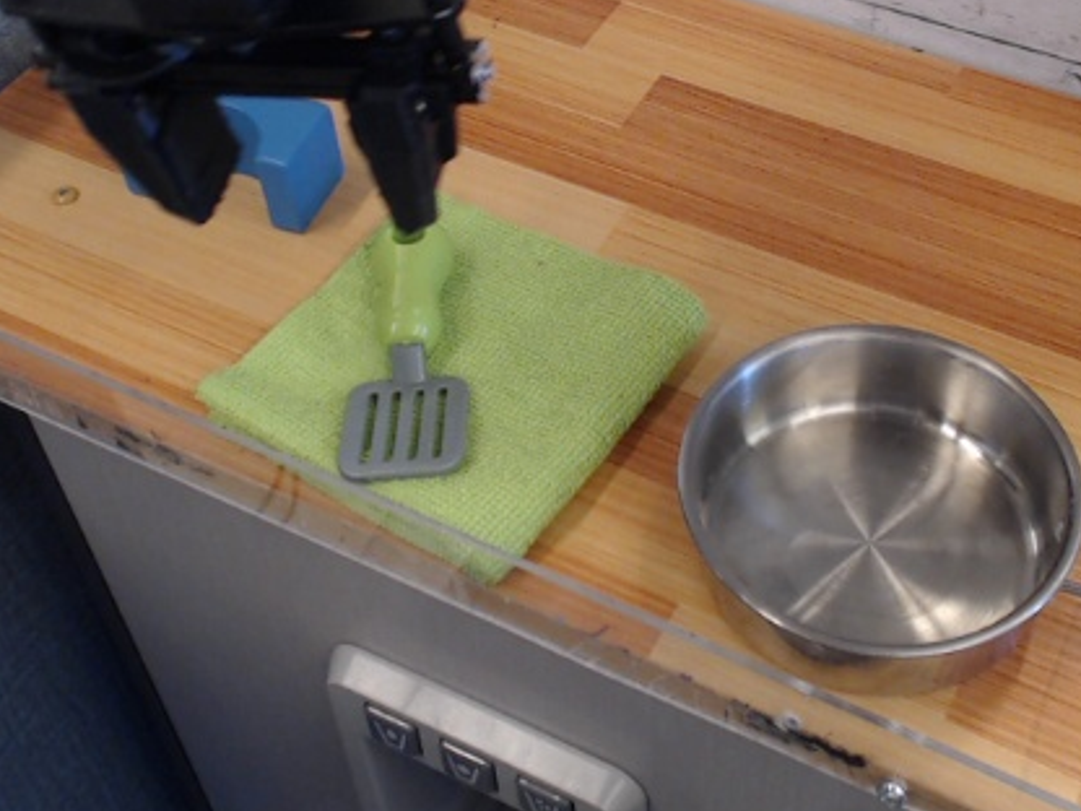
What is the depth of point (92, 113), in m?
0.341
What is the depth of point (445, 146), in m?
0.370
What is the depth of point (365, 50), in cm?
33.3
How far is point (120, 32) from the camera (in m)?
0.342
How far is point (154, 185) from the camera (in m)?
0.362
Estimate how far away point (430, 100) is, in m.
0.334
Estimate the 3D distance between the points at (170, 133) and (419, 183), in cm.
6.0
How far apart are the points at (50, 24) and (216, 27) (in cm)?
4.8
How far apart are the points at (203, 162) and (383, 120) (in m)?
0.067
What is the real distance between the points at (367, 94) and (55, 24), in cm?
7.5
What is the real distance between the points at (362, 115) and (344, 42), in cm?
1.9
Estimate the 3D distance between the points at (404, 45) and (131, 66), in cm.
6.4
